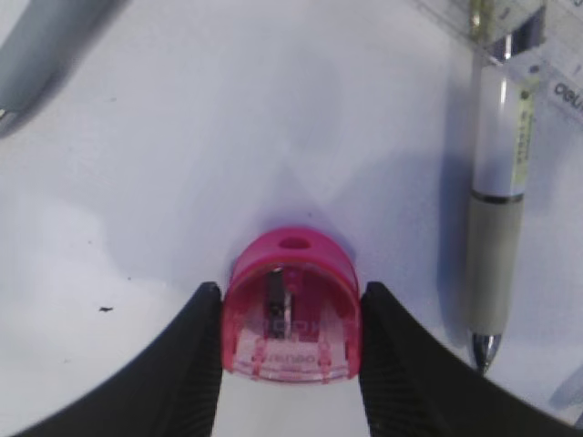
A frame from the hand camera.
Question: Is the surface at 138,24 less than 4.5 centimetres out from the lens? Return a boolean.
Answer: False

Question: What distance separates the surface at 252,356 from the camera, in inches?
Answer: 4.6 inches

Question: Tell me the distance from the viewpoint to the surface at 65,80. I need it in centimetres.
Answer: 11.0 centimetres

